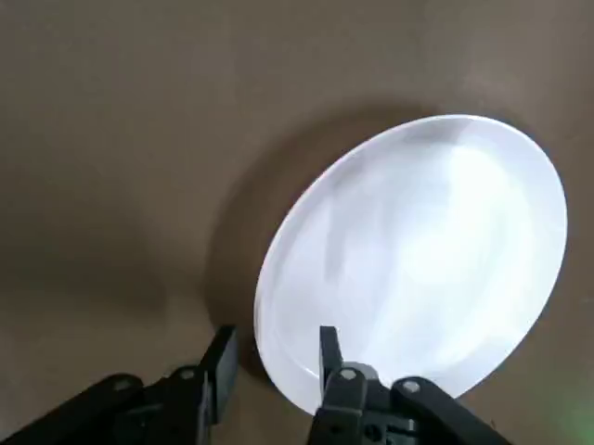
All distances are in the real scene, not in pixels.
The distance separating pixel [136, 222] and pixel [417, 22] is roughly 155 millimetres.
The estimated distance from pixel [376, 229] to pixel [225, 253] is 78 millimetres.
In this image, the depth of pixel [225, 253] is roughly 174 millimetres.
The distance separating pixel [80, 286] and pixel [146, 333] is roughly 38 millimetres.
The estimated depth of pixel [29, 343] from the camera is 162 millimetres.
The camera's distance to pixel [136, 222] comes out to 157 millimetres.
